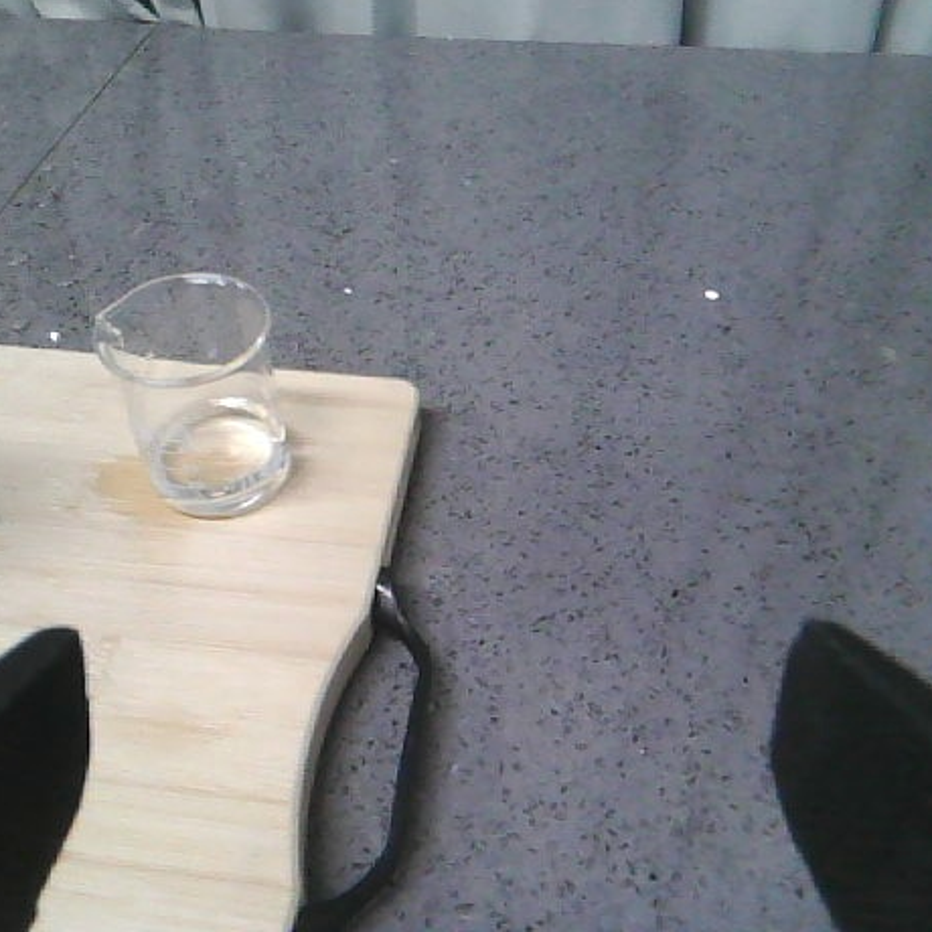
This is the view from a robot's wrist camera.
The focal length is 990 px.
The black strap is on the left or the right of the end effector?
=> left
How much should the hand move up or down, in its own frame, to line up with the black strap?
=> 10.9 cm down
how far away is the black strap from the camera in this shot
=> 23.2 cm
